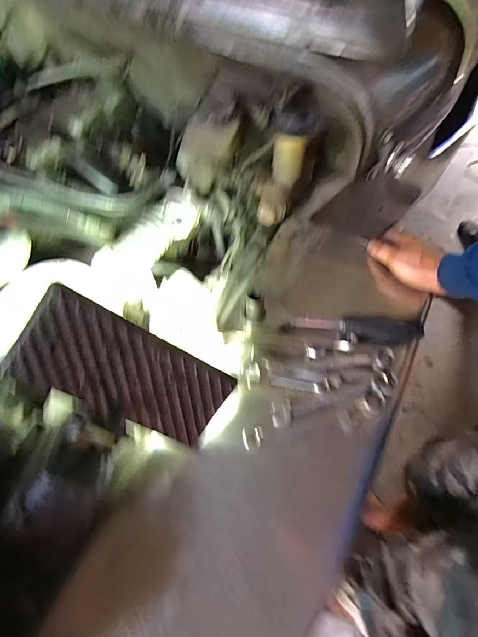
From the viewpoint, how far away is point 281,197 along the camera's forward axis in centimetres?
57.3

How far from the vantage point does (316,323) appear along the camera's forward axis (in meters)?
0.488

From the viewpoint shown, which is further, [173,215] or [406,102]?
[406,102]

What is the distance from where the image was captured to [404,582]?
1.664ft

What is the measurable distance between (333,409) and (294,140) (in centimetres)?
35.2

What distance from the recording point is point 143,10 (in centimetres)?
59.1

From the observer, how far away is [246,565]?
375mm

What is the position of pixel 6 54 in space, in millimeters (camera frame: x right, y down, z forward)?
(-514, -584, 792)

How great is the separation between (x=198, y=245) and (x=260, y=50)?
52.5 cm

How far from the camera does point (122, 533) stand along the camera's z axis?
1.619 feet

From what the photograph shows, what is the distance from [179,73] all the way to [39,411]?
0.701m

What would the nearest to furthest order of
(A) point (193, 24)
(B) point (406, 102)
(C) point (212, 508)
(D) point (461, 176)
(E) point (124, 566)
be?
1. (C) point (212, 508)
2. (E) point (124, 566)
3. (A) point (193, 24)
4. (B) point (406, 102)
5. (D) point (461, 176)

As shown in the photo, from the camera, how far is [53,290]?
31.3cm

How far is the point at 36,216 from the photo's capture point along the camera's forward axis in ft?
1.959

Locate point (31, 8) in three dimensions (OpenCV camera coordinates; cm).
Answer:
(-42.2, -63.0, 73.0)

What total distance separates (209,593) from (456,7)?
953mm

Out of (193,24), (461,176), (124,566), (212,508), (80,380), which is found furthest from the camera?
(461,176)

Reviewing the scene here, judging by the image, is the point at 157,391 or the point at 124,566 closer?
the point at 157,391

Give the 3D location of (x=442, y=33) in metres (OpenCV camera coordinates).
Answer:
(0.343, -0.479, 0.611)

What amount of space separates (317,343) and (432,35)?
567mm

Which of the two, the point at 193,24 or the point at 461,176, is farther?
the point at 461,176

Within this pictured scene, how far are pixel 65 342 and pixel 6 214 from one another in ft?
1.321

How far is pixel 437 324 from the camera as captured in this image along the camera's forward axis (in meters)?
1.341
